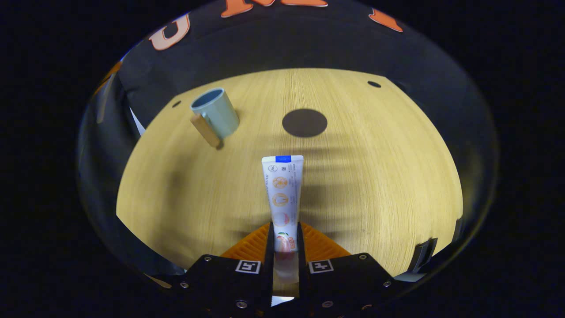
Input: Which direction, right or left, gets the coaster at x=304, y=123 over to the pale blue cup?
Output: left
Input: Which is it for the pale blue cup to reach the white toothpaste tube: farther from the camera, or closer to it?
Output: closer
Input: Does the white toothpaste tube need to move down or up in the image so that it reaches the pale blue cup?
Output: up
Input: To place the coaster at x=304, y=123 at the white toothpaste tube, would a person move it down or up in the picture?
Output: down
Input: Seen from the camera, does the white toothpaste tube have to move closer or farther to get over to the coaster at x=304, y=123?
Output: farther
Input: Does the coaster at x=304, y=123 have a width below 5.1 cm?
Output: No
